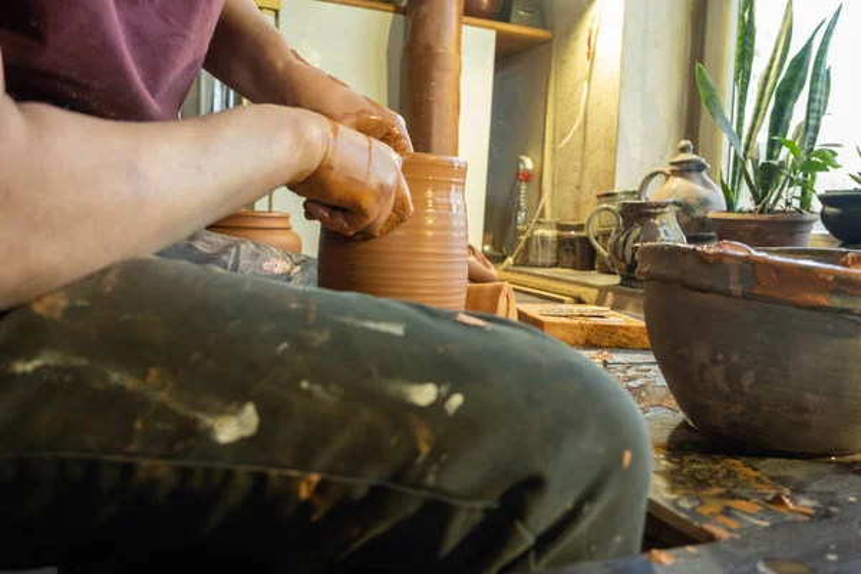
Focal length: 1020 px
**Question:** Depth estimate for the ribbed clay vessel @ [411, 243], please. [m] Digits only.
**Answer:** 1.167

